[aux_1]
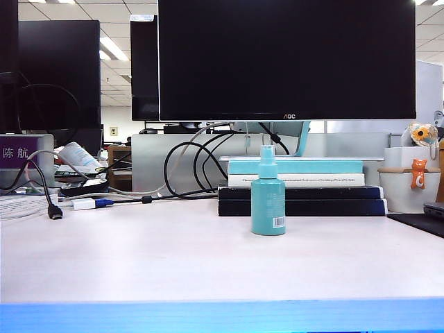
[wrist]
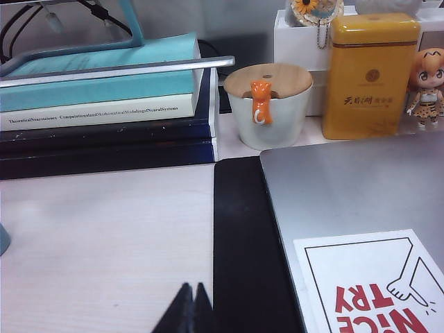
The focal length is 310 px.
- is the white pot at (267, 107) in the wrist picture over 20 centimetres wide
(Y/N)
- N
